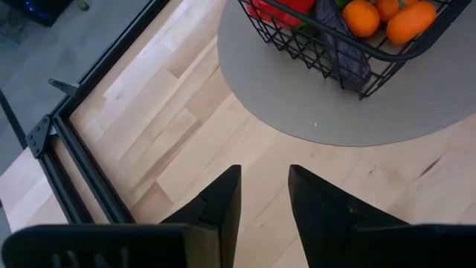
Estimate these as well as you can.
- in-plane offset from the gripper's centerline to the red pepper at pixel [270, 12]: right: 0.021m and up: 0.092m
- the dark purple toy eggplant at pixel [349, 62] alignment move from the gripper axis: right: 0.102m and up: 0.043m
- fingertips to the red pepper at pixel [270, 12] along approach axis: 0.185m
- the dark purple toy eggplant at pixel [349, 62] approach depth from the jaw tips: 0.161m
